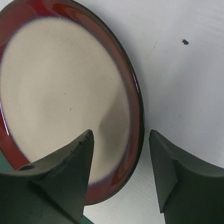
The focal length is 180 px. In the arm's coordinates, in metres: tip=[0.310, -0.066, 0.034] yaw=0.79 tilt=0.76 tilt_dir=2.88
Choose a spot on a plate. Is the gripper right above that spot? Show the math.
Plate: at (61, 93)
Where the gripper would land: (125, 132)
Offset right in the image ≈ -0.068 m
Offset up in the image ≈ 0.029 m
Image right, in the arm's axes = (cos(yaw), sin(yaw)) = (cos(0.79), sin(0.79)) = (0.704, 0.710)
Image up, in the arm's axes = (-sin(yaw), cos(yaw)) = (-0.710, 0.704)
Move = offset right × image right + offset up × image up = -0.068 × (0.704, 0.710) + 0.029 × (-0.710, 0.704) = (-0.068, -0.028) m
New position = tip + move = (0.310, -0.066) + (-0.068, -0.028) = (0.242, -0.094) m
Length of the move = √((-0.068)² + (-0.028)²) = 0.074 m
Lined up (within 0.02 m)? 0.074 ≥ 0.02, so no
